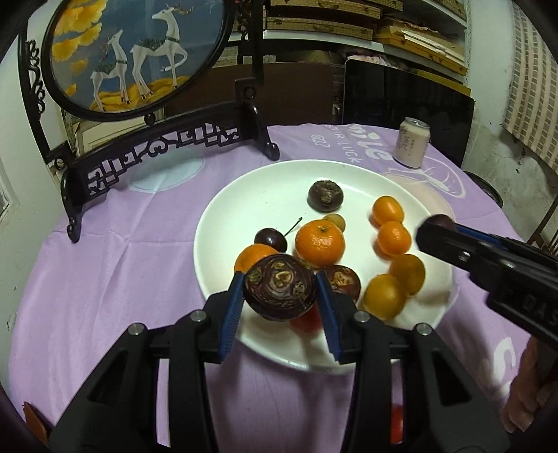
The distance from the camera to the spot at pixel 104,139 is 81.1 cm.
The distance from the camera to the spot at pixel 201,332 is 6.9 cm.
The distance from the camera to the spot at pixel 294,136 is 43.3 cm.
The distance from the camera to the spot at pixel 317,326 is 13.9 cm.
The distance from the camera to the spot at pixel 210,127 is 34.0 cm.
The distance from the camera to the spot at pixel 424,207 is 21.7 cm.
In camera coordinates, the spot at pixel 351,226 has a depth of 23.5 cm.
